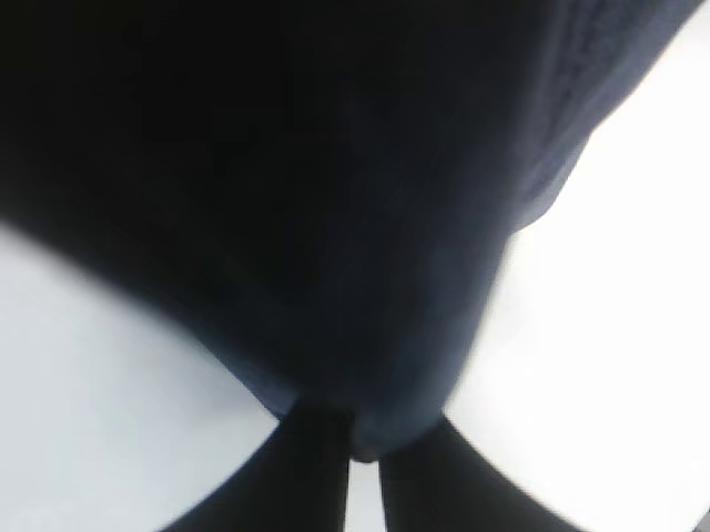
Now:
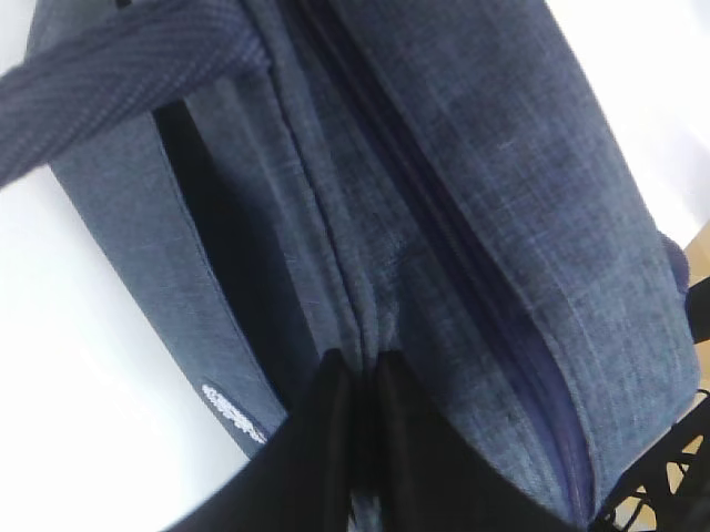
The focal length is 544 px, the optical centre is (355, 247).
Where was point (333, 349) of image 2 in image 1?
moved
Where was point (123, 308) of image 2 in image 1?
[31, 283]
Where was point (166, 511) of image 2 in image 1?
out of view
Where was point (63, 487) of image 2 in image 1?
out of view
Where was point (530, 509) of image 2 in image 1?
on the gripper
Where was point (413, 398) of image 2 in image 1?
on the gripper
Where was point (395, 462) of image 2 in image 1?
on the gripper
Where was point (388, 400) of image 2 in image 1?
on the gripper
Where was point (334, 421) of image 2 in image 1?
on the gripper
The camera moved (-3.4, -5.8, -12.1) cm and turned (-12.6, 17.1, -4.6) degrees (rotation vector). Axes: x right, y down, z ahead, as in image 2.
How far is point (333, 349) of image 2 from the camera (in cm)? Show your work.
In image 1: it moved, so can't triangulate
Estimated depth ≈ 11.1 cm
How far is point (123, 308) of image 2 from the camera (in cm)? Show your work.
In image 1: (31, 283)
Lens distortion: small
Without the rotation = (31, 283) rotated by (12.6, -17.1, 4.6) degrees = (-253, 113)
Disparity in x = -253 - 123 = -376 px
Pixels from centre = -253 - 355 = -608 px
Depth = (focal length · move right - pixels from centre · move ahead) / disparity = (544 · (-3.4) - (-608) · (-12.1)) / (-376) = (-1849.6 - 7356.8) / (-376) = -9206.4 / (-376) = 24.5 cm
